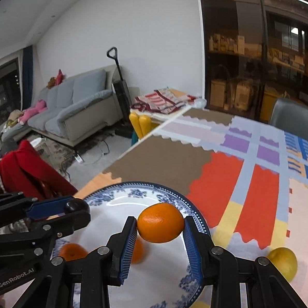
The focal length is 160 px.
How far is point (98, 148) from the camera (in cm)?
176.2
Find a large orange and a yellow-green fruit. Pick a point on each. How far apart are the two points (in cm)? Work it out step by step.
Large orange: pixel (160, 226), depth ~ 10.8 cm
Yellow-green fruit: pixel (283, 263), depth ~ 11.1 cm
Difference in the image plane ~ 14.0 cm
Depth difference = 11.1 - 10.8 = 0.3 cm
Total distance = sqrt(difference in the image plane**2 + depth difference**2) = sqrt(14.0**2 + 0.3**2) = 14.0 cm
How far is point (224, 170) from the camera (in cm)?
28.5
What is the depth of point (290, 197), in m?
0.218
